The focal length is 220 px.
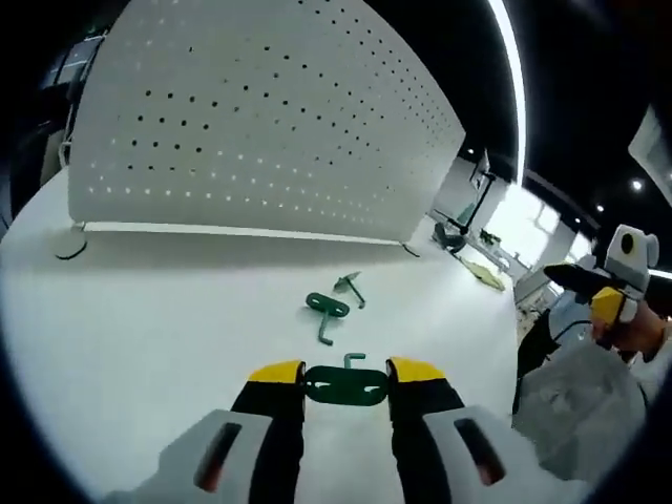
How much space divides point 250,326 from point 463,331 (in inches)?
12.96

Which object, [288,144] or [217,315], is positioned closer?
[217,315]

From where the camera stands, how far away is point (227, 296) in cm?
18.0

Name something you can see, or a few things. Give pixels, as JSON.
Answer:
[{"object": "long light strip", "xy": [515, 74]}]

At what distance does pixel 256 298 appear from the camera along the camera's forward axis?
7.76 inches

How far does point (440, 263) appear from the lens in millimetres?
643

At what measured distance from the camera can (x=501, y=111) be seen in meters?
2.382

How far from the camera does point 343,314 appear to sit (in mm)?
219

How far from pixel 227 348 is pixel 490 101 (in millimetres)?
4232

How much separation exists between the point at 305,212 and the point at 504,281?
1.289 metres

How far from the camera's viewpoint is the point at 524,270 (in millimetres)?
4181

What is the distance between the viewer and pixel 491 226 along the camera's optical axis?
4652 mm

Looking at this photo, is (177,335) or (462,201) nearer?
(177,335)

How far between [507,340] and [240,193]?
0.577m

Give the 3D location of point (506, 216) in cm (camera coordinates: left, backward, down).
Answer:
(-414.1, -440.1, -101.6)

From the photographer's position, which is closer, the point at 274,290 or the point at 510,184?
the point at 274,290

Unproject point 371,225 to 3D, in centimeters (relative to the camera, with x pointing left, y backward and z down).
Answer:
(-6.0, -45.5, -6.6)

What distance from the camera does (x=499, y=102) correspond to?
2193mm
